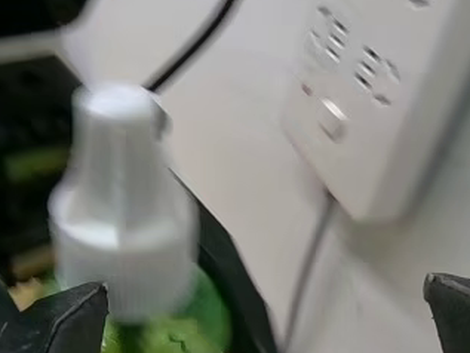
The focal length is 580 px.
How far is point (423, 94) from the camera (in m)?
0.215
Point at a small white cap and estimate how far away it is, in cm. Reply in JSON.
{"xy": [123, 217], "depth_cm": 10.7}
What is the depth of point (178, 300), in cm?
12.3
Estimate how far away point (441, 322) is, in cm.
10.1
